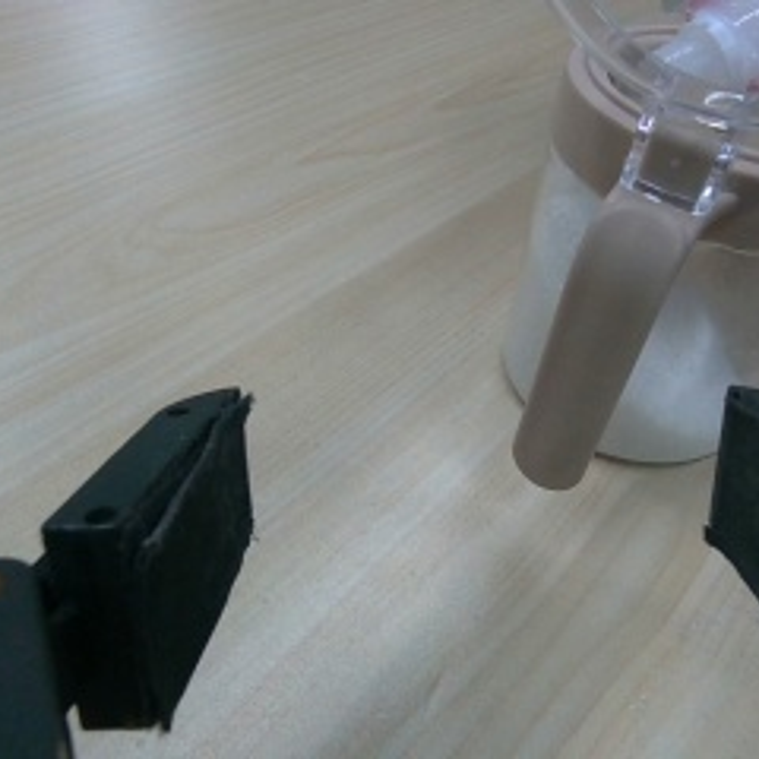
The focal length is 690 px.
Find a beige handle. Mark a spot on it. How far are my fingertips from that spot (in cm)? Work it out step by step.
Where the fingertips would meet: pixel (488, 425), depth ≈ 11.4 cm
Beige handle: pixel (640, 232), depth ≈ 12.2 cm
Ahead = object depth - fingertip depth = 12.2 - 11.4 = 0.8 cm
Right of the fingertips ≈ 2.8 cm
Down from the fingertips ≈ -3.4 cm
Total distance = √(ahead² + right² + down²) = √(0.8² + 2.8² + (-3.4)²) = 4.5 cm
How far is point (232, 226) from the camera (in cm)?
25.5
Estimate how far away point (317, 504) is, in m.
0.18
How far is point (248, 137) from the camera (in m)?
0.30
